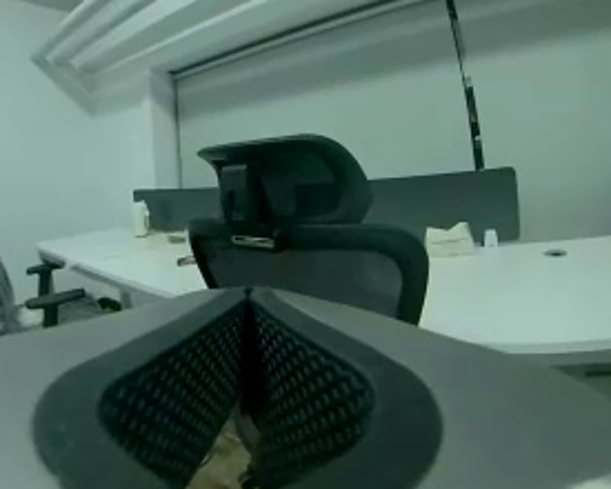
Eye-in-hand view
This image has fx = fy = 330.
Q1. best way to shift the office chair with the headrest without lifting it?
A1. push it gently by the backrest

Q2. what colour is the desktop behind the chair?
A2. white

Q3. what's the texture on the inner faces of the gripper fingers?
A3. grid of small raised bumps or holes

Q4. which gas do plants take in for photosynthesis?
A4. carbon dioxide

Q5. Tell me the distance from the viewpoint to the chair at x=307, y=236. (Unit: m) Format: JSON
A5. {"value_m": 0.54}

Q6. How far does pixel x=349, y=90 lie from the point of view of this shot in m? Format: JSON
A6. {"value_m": 1.39}

